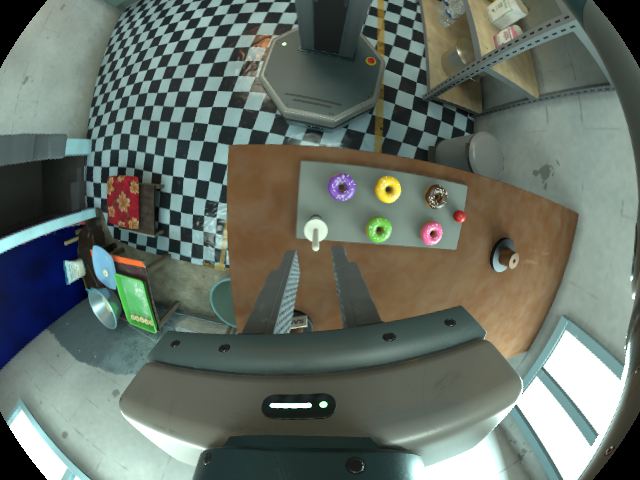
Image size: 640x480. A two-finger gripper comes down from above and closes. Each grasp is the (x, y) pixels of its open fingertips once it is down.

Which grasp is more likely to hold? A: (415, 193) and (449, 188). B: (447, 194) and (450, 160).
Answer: A

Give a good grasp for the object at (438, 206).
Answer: [[430, 213], [435, 178]]

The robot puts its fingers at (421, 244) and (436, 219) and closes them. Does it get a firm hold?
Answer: Yes

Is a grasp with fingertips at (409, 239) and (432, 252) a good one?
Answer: No

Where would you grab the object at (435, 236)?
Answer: [[421, 246], [436, 216]]

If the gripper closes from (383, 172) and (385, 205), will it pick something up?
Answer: Yes

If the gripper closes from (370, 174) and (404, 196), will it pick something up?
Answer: Yes

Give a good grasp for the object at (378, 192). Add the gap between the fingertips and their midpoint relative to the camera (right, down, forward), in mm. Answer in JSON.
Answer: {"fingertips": [[382, 207], [388, 170]], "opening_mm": 66, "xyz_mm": [116, -90, 368]}

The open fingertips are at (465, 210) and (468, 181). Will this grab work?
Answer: No

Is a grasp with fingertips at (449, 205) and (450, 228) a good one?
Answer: No

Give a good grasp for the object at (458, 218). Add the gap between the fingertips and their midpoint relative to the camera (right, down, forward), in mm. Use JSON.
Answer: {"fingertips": [[453, 225], [459, 204]], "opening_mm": 44, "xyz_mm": [275, -51, 381]}

